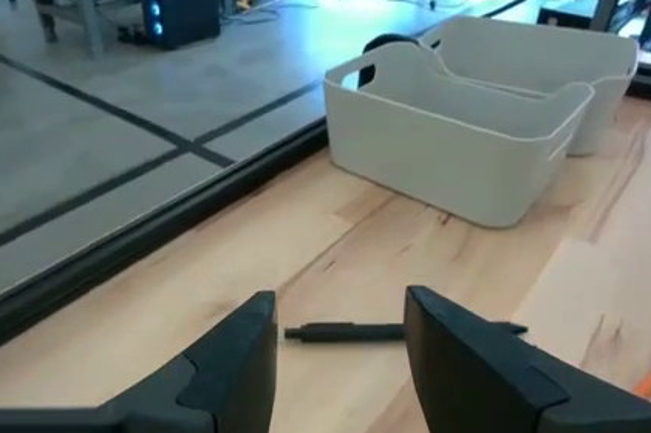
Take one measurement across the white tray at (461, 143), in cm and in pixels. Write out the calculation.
Physical span ≈ 18.4 cm
Edge pixels: (326, 106), (561, 161)
Span in the image = √((561 − 326)² + (161 − 106)²) = 241 px
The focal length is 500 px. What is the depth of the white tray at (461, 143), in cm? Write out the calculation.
Depth = focal length × physical span / span in the image = 500 × 18.4 / 241 = 38.2 cm
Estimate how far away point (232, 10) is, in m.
3.655
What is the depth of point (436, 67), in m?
0.493
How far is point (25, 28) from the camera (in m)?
3.587
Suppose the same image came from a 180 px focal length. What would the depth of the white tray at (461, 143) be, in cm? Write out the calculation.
Depth = focal length × physical span / span in the image = 180 × 18.4 / 241 = 13.7 cm
